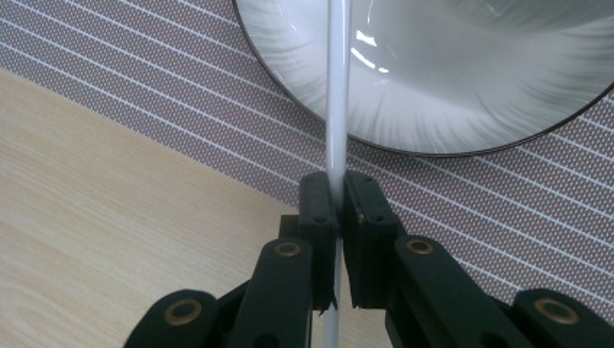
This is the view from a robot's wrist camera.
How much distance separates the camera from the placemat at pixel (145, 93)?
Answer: 17.6 cm
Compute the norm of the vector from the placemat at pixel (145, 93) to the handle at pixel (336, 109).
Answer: 13.4 cm
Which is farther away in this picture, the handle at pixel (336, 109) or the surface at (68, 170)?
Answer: the surface at (68, 170)
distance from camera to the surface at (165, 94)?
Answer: 17.5 cm
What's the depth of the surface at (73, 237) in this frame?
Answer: 18.2 cm
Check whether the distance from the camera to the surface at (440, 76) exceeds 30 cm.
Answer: no
